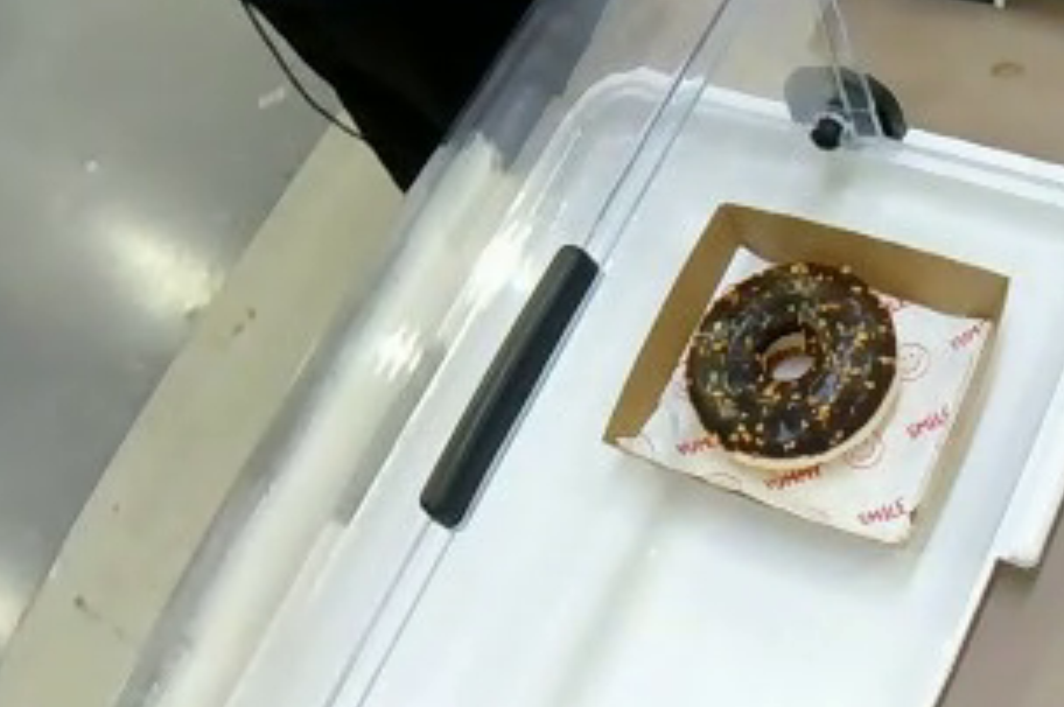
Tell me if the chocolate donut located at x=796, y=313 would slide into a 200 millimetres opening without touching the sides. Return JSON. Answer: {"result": true}
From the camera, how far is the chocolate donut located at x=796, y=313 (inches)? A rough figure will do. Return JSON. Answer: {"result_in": 22}
